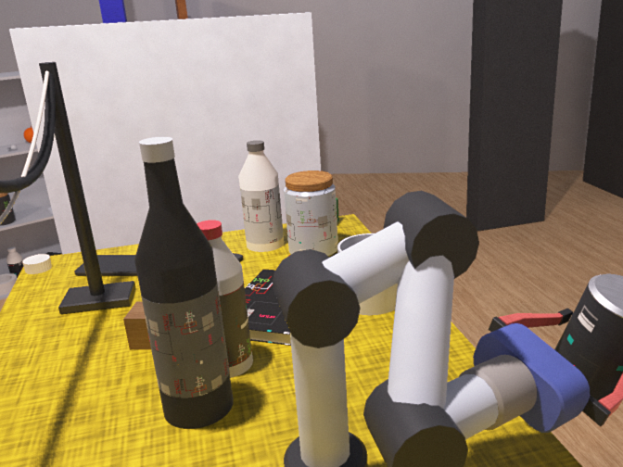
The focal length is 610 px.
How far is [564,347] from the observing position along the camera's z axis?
592 millimetres

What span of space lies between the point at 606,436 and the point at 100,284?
1321 mm

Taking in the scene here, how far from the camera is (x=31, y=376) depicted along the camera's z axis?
0.764 m

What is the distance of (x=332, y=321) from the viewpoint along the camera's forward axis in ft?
1.528

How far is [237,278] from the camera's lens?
69.9cm

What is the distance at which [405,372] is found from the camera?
17.42 inches

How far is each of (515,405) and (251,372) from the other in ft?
1.163

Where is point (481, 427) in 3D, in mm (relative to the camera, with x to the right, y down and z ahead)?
(131, 150, 461)

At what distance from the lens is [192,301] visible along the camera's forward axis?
59.8cm

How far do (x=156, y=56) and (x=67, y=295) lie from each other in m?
0.644

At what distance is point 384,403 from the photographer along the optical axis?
445mm

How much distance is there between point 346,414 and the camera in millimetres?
524

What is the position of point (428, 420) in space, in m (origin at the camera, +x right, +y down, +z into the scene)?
(0.081, 0.129, 0.415)

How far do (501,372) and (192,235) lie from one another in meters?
0.310

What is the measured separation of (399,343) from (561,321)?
0.774 ft

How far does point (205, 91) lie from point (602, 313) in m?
1.082

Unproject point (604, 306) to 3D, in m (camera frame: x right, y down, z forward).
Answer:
(0.269, 0.067, 0.541)

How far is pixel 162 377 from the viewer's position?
0.634 m
